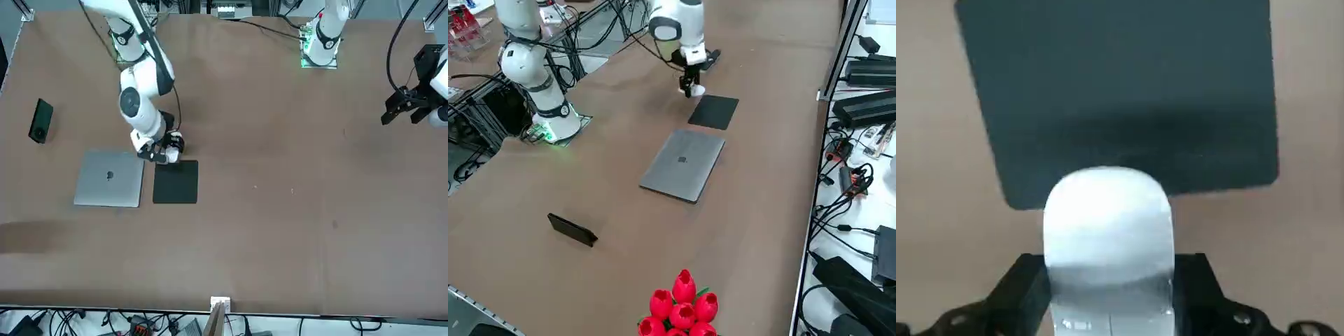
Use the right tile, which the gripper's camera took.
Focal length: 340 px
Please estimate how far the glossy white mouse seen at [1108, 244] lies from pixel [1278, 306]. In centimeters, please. 19.1 centimetres.
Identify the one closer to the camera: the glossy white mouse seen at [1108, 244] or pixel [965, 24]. The glossy white mouse seen at [1108, 244].
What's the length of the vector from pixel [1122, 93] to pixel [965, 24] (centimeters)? 11.8 centimetres.
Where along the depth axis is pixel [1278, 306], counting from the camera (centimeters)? 25.2 centimetres.
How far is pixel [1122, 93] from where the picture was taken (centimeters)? 22.5 centimetres.
